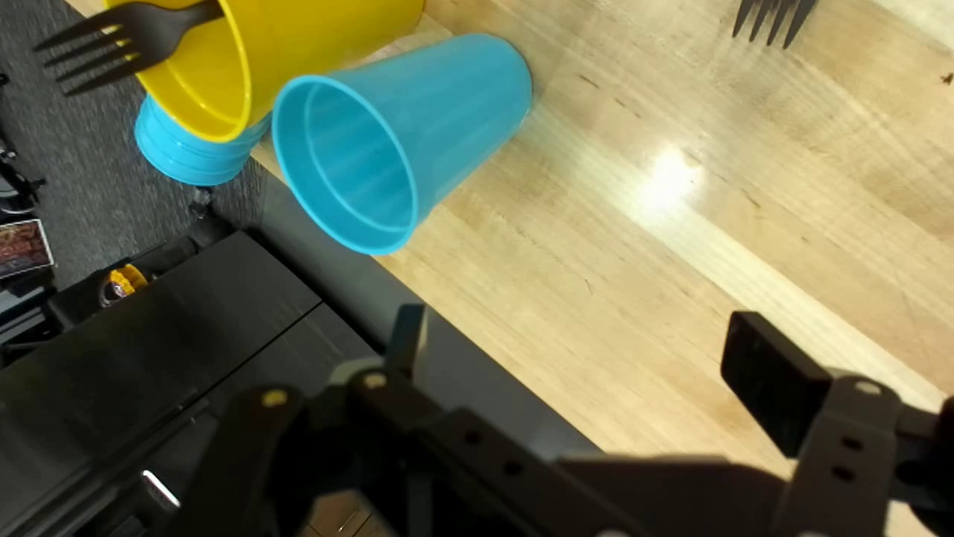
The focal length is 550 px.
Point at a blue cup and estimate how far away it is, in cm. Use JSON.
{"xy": [392, 125], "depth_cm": 18.9}
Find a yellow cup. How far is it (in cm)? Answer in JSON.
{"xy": [279, 39], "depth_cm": 21.3}
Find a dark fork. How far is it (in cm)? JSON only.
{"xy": [150, 27], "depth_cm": 23.5}
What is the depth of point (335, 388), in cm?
11.7
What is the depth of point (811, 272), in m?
0.26
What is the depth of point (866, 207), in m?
0.23
